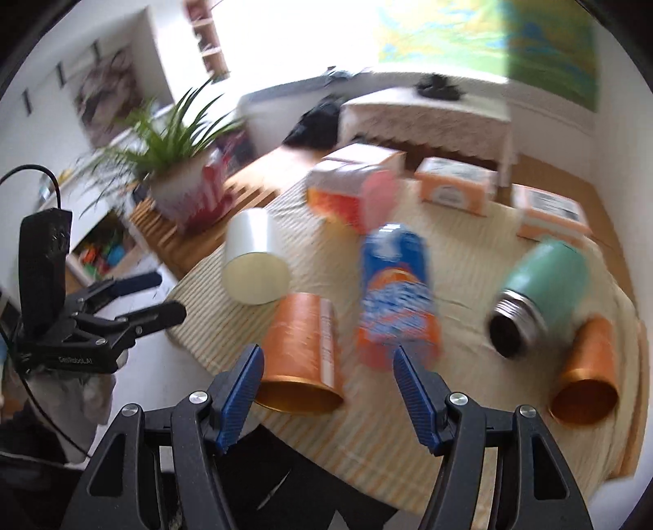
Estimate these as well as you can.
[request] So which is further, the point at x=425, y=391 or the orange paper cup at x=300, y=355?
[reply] Looks like the orange paper cup at x=300, y=355.
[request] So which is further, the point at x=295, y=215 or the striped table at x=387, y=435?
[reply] Looks like the point at x=295, y=215.
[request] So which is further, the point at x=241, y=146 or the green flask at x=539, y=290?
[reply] Looks like the point at x=241, y=146.
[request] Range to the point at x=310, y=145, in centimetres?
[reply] 140 cm.
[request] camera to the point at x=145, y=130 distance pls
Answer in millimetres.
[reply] 286 mm from the camera.
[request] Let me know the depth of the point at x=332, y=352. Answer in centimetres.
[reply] Roughly 18 cm.
